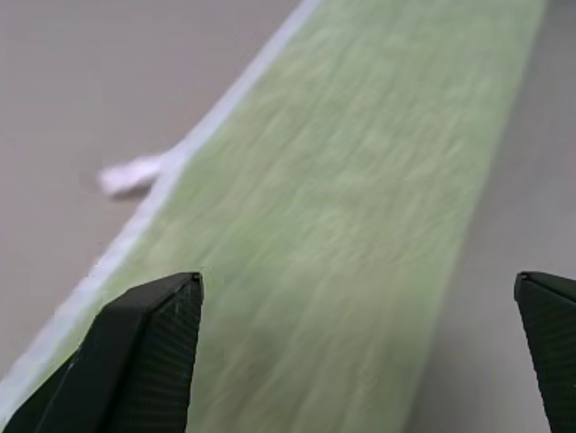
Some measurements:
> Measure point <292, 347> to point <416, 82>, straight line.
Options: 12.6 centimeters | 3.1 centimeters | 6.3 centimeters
12.6 centimeters
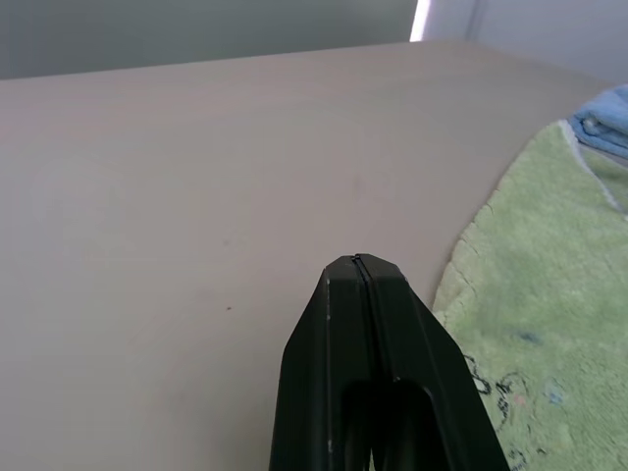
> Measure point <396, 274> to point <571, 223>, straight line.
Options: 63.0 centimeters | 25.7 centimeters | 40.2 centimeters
25.7 centimeters
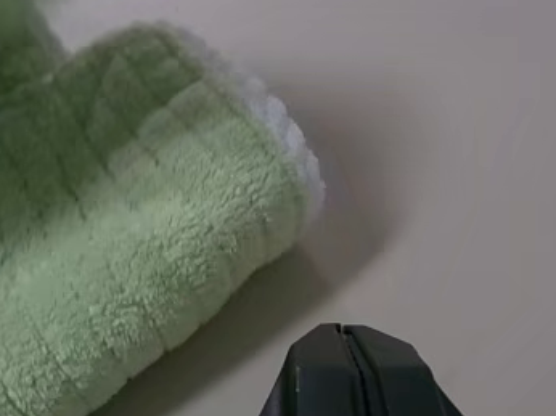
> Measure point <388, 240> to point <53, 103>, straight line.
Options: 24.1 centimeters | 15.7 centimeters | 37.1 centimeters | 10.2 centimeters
10.2 centimeters
